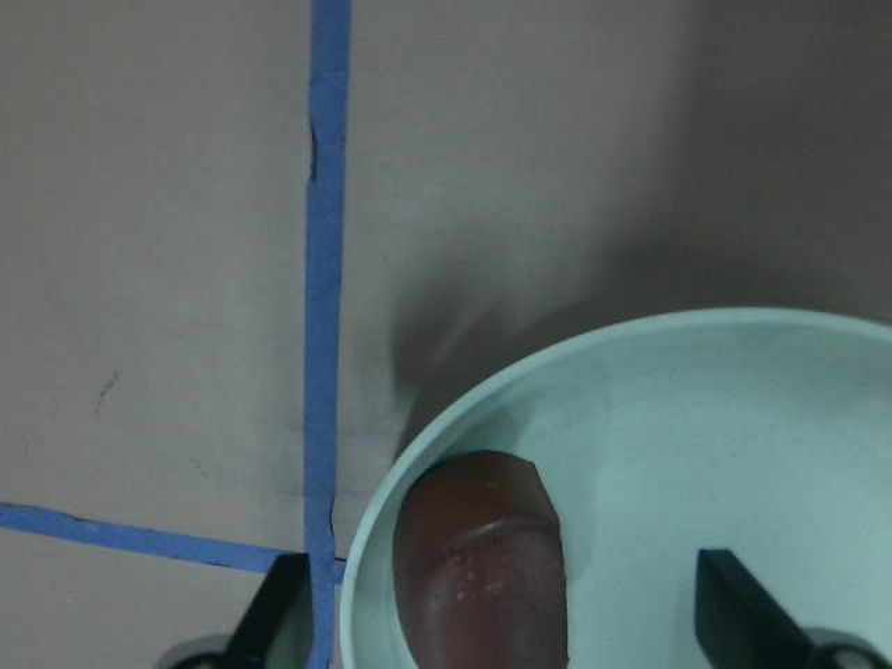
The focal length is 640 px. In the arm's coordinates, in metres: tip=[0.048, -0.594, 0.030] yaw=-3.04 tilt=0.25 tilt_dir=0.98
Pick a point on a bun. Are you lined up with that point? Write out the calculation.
Bun: pixel (481, 552)
Where the gripper would land: (499, 568)
Gap right in the image ≈ -0.003 m
Gap up in the image ≈ 0.013 m
Image right, in the arm's axes = (cos(yaw), sin(yaw)) = (cos(-3.04), sin(-3.04)) = (-0.995, -0.101)
Image up, in the arm's axes = (-sin(yaw), cos(yaw)) = (0.101, -0.995)
Move = gap right × image right + gap up × image up = -0.003 × (-0.995, -0.101) + 0.013 × (0.101, -0.995) = (0.004, -0.013) m
Target = tip + move = (0.048, -0.594) + (0.004, -0.013) = (0.052, -0.607) m
Distance to move = √(0.004² + (-0.013)²) = 0.014 m
Lined up (within 0.02 m)? 0.014 < 0.02, so yes
